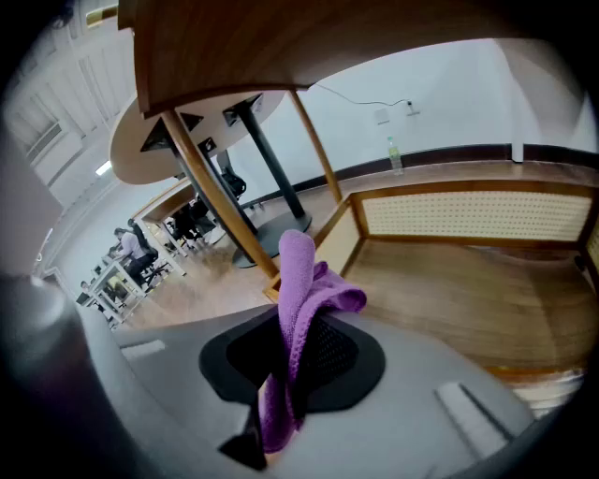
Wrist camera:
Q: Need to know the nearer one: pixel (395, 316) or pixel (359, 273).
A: pixel (395, 316)
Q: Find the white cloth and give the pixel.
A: I can't spot any white cloth.
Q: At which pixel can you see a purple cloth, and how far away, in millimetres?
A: (300, 282), 94 mm
